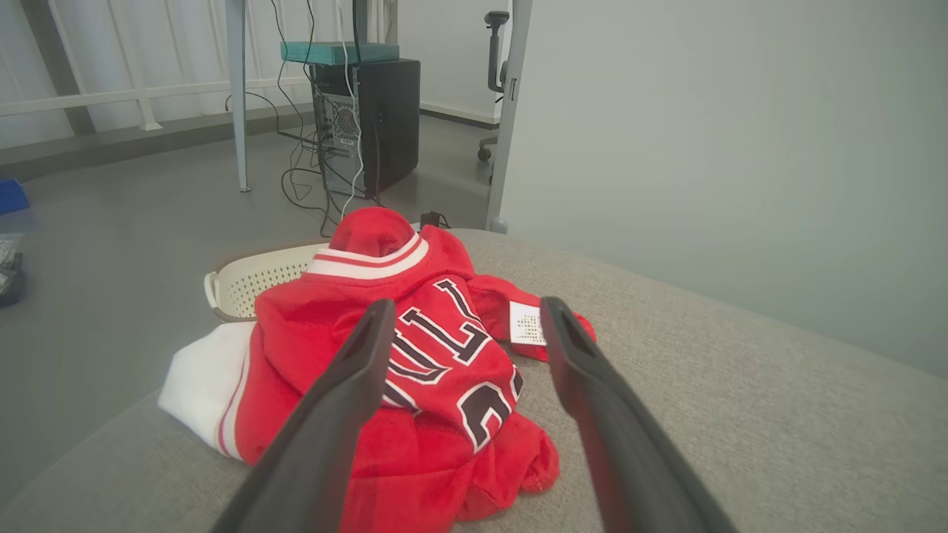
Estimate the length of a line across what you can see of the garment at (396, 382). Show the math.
Real size ≈ 19.1 cm
Edges: (261, 294), (551, 484)
Size in pixels = √((551 − 261)² + (484 − 294)²) = 347 px
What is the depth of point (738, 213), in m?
0.547
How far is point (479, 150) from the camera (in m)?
2.135
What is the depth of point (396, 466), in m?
0.154
